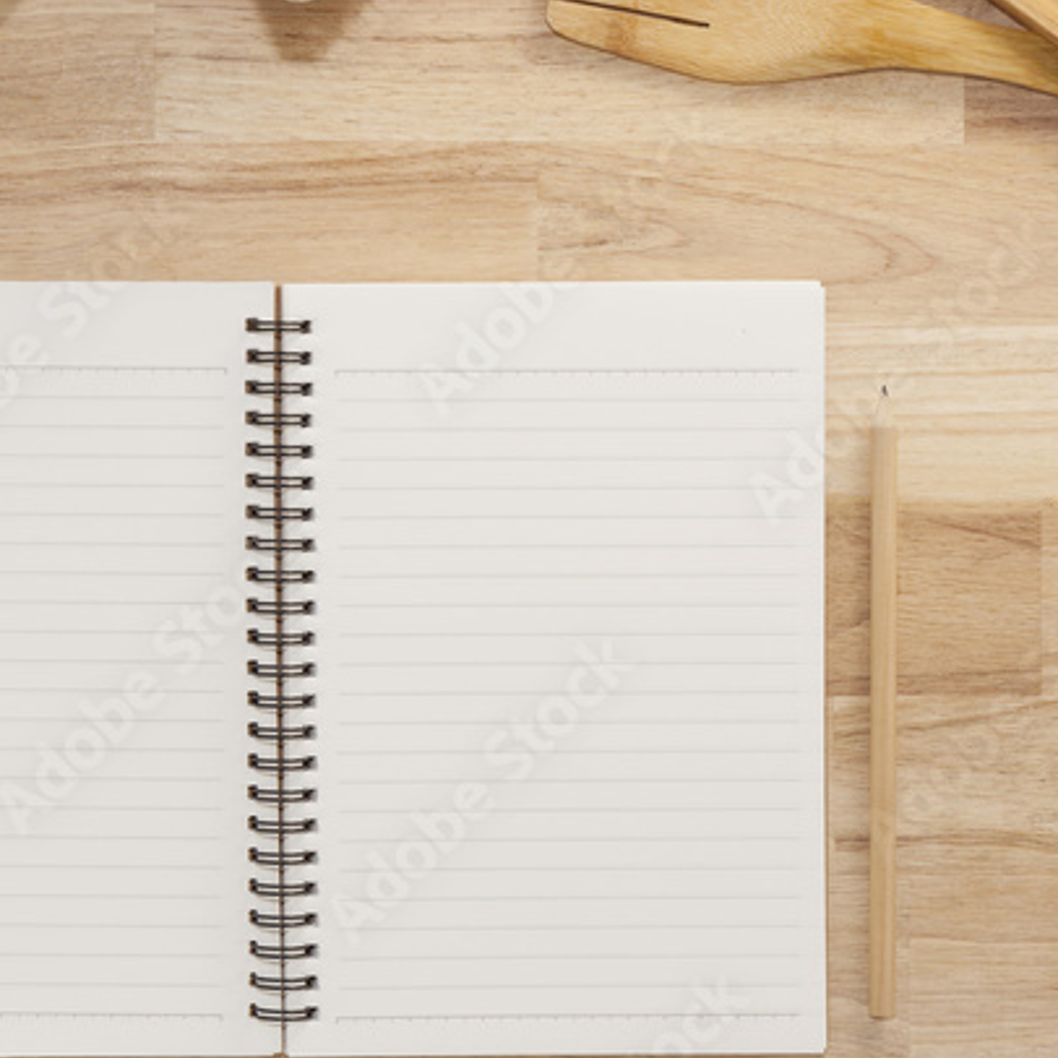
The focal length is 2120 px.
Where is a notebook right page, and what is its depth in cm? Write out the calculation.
Position in the image: (566, 671)
Opposite edges: (566, 285), (571, 1051)
Apparent size = sqrt((571 - 566)^2 + (1051 - 285)^2) = 766 px
Actual size: about 21.0 cm
Distance from the camera = focal length * actual size / apparent size = 2120 * 21.0 / 766 = 58.1 cm
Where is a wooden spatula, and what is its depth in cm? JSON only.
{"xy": [861, 29], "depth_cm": 57.5}
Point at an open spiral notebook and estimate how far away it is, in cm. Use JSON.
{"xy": [280, 668], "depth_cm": 57.8}
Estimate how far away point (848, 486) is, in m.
0.587
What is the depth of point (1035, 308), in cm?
58.7
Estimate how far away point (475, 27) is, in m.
0.587
